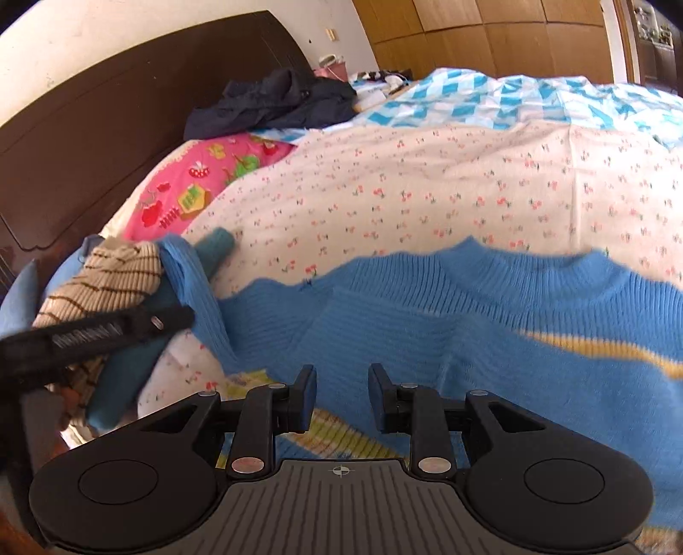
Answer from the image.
How far does pixel (x=191, y=408) lie from the point of view of this shot?
1: 3.9 centimetres 2: 31.4 centimetres 3: 15.7 centimetres 4: 7.8 centimetres
Answer: 4: 7.8 centimetres
What distance separates the brown headboard at (x=106, y=127) from the camera?
1: 171.4 centimetres 2: 104.0 centimetres 3: 63.0 centimetres 4: 282.7 centimetres
Answer: 3: 63.0 centimetres
I need to know: is pixel (x=419, y=182) over 80 centimetres from the camera?
1: Yes 2: No
Answer: 2: No
Looking at this photo, what's the depth of pixel (x=370, y=286)?
1: 26.6 centimetres 2: 18.1 centimetres 3: 12.2 centimetres
Answer: 1: 26.6 centimetres
Estimate the camera's range to pixel (x=356, y=299).
1: 24.9 centimetres 2: 91.7 centimetres 3: 47.8 centimetres
Answer: 1: 24.9 centimetres
Distance between the brown headboard at (x=106, y=127) and pixel (x=356, y=299) please
1: 258.4 centimetres 2: 153.5 centimetres 3: 91.2 centimetres 4: 434.8 centimetres
Answer: 3: 91.2 centimetres
Tell me which of pixel (x=214, y=195) and pixel (x=387, y=422) sits nearer to the lens.
1: pixel (x=214, y=195) 2: pixel (x=387, y=422)
Answer: 2: pixel (x=387, y=422)
